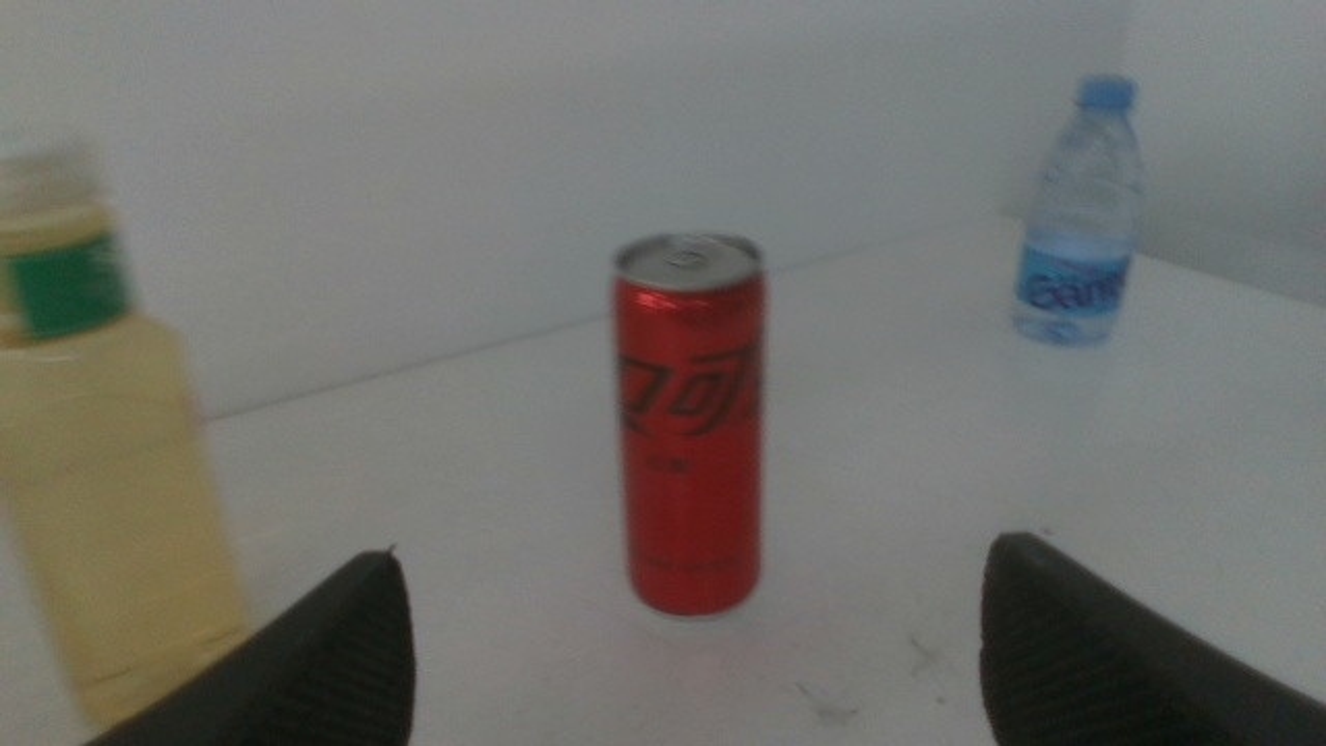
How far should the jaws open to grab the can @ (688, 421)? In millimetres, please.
I'd say 51 millimetres.

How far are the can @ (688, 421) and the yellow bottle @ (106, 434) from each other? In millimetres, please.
Approximately 183 millimetres.

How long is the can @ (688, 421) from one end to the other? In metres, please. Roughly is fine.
around 0.15 metres

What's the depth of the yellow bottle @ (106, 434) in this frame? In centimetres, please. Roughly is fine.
That's 29 centimetres.

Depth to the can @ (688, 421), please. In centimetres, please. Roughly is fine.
It's 32 centimetres away.

